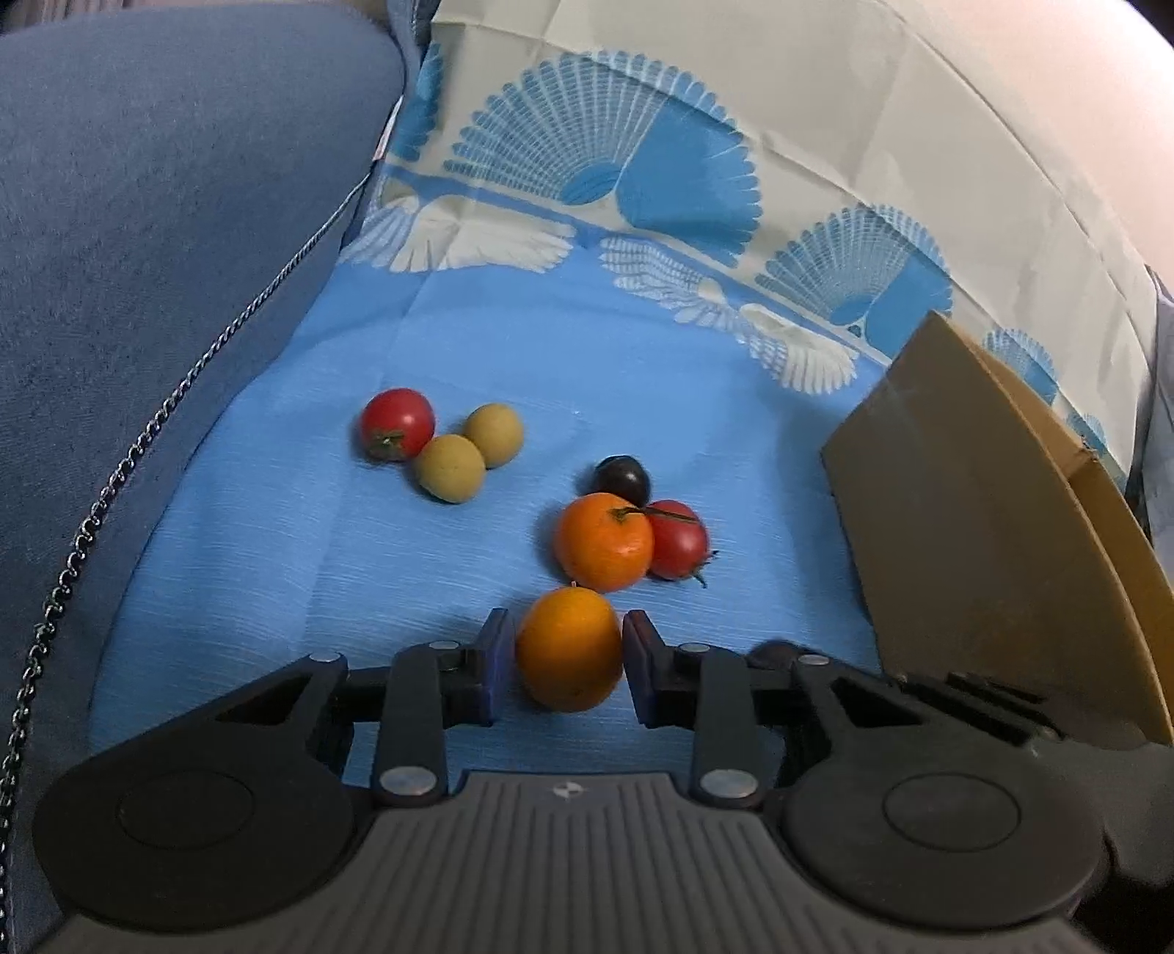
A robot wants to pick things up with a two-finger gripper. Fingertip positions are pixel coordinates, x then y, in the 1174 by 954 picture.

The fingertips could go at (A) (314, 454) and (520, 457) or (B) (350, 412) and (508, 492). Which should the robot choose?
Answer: B

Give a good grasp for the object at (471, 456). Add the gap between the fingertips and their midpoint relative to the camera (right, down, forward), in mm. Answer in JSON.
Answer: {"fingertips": [[357, 407], [497, 509]], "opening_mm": 80, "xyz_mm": [-62, -15, 220]}

